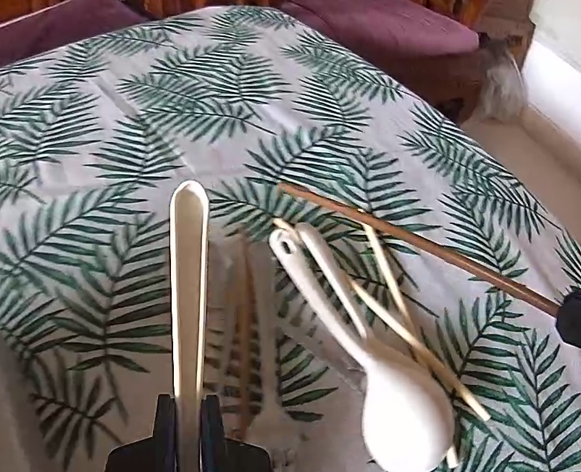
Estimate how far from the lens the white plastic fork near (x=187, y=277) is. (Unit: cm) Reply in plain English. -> Measured from the camera, the white plastic fork near (x=187, y=277) is 13.2 centimeters away.
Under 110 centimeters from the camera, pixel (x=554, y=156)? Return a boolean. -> false
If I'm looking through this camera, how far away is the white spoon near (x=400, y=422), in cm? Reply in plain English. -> From the viewpoint of this photo, the white spoon near (x=400, y=422) is 20.9 centimeters away.
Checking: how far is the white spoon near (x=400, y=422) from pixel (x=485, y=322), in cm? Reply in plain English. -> The straight-line distance between the white spoon near (x=400, y=422) and pixel (x=485, y=322) is 11.9 centimeters.
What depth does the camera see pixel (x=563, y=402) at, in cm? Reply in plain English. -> Relative to the camera, pixel (x=563, y=402) sits at a depth of 25.5 centimeters.
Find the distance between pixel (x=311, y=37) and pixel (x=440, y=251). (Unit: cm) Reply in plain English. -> The segment joining pixel (x=311, y=37) and pixel (x=440, y=251) has a length of 38.2 centimeters.
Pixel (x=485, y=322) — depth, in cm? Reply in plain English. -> The depth at pixel (x=485, y=322) is 28.9 centimeters.
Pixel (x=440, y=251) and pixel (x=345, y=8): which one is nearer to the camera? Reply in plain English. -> Of pixel (x=440, y=251) and pixel (x=345, y=8), the shallower in depth is pixel (x=440, y=251).
